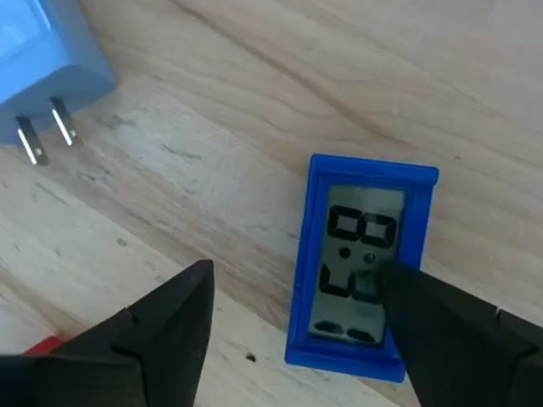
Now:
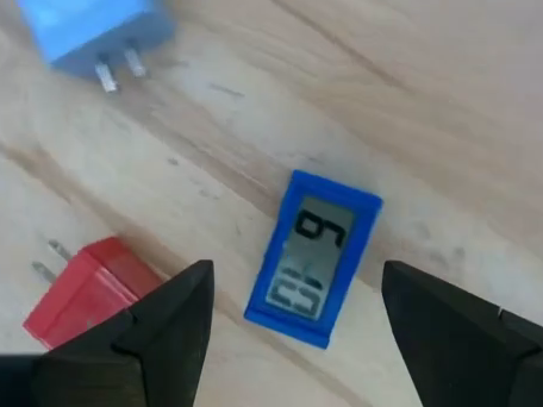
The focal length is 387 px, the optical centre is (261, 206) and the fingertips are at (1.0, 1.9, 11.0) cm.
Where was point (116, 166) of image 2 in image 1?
[52, 249]
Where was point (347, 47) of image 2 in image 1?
[329, 97]
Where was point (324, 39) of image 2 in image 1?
[301, 88]
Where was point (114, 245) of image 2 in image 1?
[56, 343]
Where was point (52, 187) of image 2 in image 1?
out of view
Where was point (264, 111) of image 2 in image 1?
[230, 177]
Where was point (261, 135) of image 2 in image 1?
[228, 206]
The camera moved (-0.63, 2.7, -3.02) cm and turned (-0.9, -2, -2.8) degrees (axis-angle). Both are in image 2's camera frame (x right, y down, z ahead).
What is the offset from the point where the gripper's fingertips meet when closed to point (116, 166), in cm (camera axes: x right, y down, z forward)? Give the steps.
Same point in image 1: (52, 249)
Lens distortion: small
Corrected for the turn = (52, 249) rotated by (0.9, 2, 2.8) degrees = (68, 232)
Parallax in y = 232 - 166 = 66 px
Pixels from centre = 232 - 206 = 26 px
Depth = (focal length * move down - pixels from centre * move ahead) / parallax = (387 * 2.7 - 26 * (-3.02)) / 66 = (1044.9 - (-78.52)) / 66 = 1123.42 / 66 = 17.0 cm
Right of the camera = (x - centre x) * depth / focal length = (116 - 261) * 17.0 / 387 = -6.4 cm
Down from the camera = (y - centre y) * depth / focal length = (166 - 206) * 17.0 / 387 = -1.8 cm
From the fingertips = (right, down, depth) - fingertips = (-6.4, -1.8, 17.0) - (1.0, 1.9, 11.0) = (-7.4, -3.7, 6.0) cm
Would closing now pinch that exact spot? no
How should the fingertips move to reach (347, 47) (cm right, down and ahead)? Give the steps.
Same point in image 1: (329, 97)
Lens distortion: small
Corrected for the turn = (329, 97) rotated by (0.9, 2, 2.8) degrees = (349, 93)
Parallax in y = 93 - 47 = 46 px
Pixels from centre = 93 - 206 = -113 px
Depth = (focal length * move down - pixels from centre * move ahead) / parallax = (387 * 2.7 - (-113) * (-3.02)) / 46 = (1044.9 - 341.26) / 46 = 703.64 / 46 = 15.3 cm
Right of the camera = (x - centre x) * depth / focal length = (347 - 261) * 15.3 / 387 = 3.4 cm
Down from the camera = (y - centre y) * depth / focal length = (47 - 206) * 15.3 / 387 = -6.3 cm
From the fingertips = (right, down, depth) - fingertips = (3.4, -6.3, 15.3) - (1.0, 1.9, 11.0) = (2.4, -8.2, 4.3) cm
Would closing now pinch that exact spot? no
